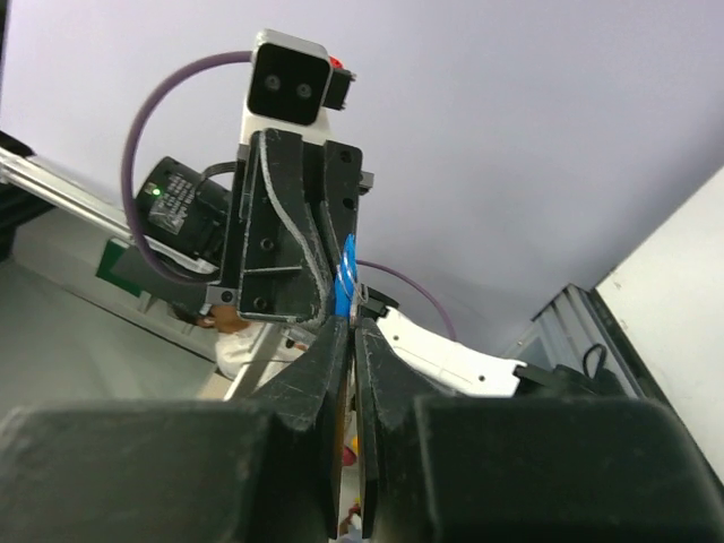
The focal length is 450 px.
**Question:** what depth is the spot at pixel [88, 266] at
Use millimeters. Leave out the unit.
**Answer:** 3265

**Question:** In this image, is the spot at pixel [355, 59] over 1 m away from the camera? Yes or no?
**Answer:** no

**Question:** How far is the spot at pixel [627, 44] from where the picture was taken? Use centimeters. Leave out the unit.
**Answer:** 54.5

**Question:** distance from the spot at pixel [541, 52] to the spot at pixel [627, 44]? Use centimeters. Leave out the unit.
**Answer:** 10.2

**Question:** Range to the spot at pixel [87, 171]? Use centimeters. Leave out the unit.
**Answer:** 70.3

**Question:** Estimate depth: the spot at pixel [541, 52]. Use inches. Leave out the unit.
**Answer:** 22.0

